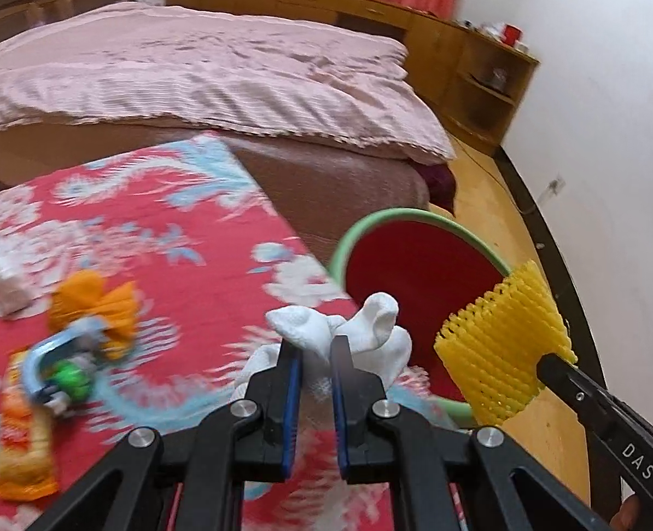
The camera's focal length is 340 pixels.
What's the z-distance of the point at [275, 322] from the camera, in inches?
About 4.5 in.
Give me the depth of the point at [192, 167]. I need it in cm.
Maybe 33.3 cm.
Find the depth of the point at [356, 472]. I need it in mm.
Looks like 65 mm.
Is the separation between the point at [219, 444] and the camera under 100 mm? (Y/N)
Y
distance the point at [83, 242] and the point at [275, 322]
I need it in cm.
approx 22.5 cm
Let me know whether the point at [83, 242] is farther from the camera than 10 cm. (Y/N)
Y
